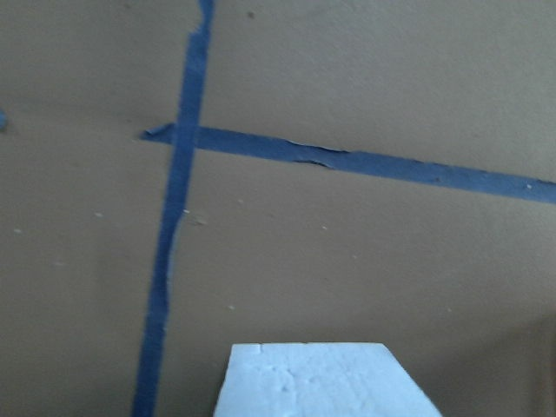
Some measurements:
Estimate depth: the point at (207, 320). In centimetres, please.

16.6 centimetres

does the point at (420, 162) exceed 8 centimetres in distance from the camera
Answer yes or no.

Yes

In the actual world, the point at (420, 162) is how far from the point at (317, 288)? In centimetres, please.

7.0 centimetres

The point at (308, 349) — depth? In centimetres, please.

15.7 centimetres

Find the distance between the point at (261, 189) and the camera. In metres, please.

0.168 metres

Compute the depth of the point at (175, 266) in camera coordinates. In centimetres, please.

16.6 centimetres

